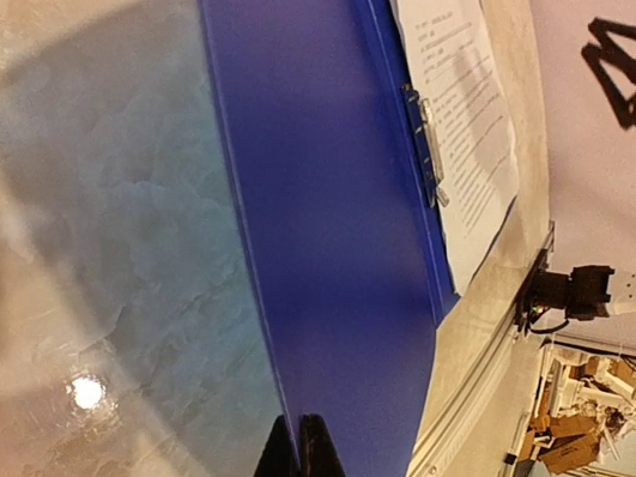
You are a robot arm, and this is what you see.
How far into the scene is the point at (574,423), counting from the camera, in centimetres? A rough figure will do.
341
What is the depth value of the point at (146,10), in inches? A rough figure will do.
5
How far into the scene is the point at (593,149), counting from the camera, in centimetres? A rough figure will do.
66
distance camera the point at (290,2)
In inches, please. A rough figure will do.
7
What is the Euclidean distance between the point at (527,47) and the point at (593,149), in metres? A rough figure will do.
0.26
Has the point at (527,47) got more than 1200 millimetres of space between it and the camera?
Nope
